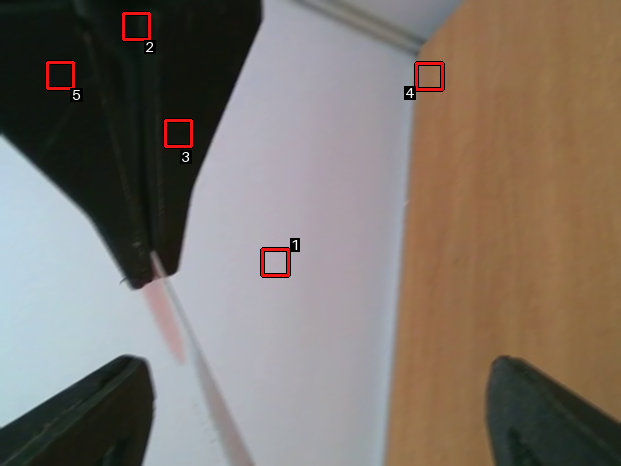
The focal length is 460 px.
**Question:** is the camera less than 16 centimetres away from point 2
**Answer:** yep

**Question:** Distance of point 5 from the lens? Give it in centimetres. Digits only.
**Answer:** 6.7

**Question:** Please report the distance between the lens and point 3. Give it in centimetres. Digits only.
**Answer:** 8.8

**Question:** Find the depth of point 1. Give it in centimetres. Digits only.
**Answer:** 58.7

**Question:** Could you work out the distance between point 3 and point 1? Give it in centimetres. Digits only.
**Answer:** 50.2

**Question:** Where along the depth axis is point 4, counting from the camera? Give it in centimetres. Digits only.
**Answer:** 70.4

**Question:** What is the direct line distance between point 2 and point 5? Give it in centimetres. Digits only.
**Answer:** 1.4

